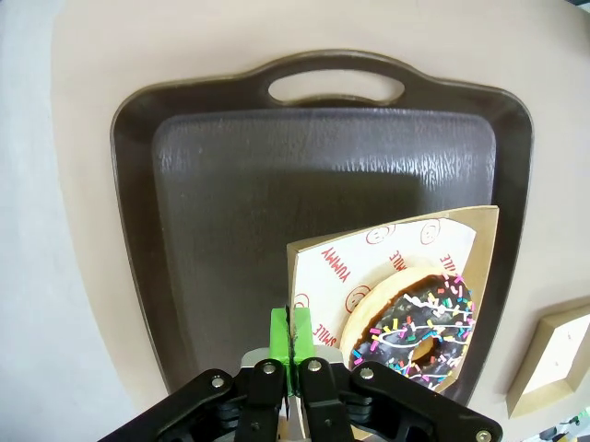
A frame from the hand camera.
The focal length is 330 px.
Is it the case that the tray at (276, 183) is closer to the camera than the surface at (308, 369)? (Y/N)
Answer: N
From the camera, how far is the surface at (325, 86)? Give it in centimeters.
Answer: 20.6 cm
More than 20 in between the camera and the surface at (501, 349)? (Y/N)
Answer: N
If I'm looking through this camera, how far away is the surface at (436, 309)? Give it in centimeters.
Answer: 15.3 cm
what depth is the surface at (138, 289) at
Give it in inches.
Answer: 9.1 in
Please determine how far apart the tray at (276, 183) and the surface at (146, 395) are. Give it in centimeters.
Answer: 25.8 cm
